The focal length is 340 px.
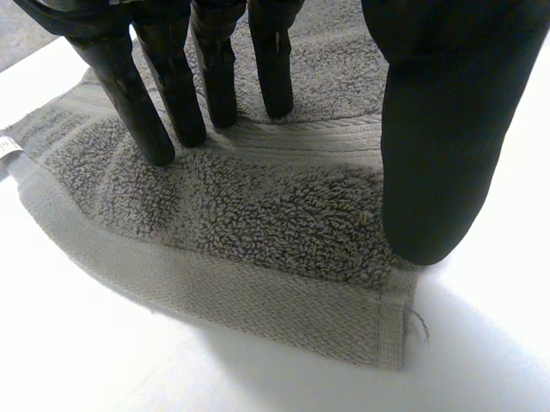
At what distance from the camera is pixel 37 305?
0.300 meters

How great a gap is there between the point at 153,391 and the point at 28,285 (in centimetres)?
17.0

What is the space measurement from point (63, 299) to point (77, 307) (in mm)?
19

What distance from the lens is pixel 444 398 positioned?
8.65 inches

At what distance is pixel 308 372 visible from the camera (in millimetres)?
240

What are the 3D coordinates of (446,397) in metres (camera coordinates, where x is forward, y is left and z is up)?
(0.220, -0.112, -0.125)

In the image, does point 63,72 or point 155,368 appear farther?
point 63,72

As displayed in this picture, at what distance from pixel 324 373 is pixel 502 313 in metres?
0.138

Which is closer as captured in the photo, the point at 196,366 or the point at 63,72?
the point at 196,366

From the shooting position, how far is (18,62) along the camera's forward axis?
629 millimetres

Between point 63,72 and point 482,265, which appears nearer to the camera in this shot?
point 482,265

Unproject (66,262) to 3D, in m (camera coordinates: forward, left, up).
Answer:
(0.324, 0.203, -0.052)

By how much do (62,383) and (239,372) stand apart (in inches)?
5.46

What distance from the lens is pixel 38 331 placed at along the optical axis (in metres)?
0.285

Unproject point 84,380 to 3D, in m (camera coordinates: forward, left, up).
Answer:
(0.256, 0.146, -0.132)

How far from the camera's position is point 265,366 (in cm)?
24.5

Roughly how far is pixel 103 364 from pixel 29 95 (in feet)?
1.534

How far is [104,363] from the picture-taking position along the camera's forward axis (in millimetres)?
262

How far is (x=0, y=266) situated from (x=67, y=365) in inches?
5.67

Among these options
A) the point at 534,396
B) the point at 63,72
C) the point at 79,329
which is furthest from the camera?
the point at 63,72

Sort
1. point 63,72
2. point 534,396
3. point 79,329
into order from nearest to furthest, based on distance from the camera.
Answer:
point 534,396, point 79,329, point 63,72

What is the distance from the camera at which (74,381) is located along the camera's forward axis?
0.840 ft

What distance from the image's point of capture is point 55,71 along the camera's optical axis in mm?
558
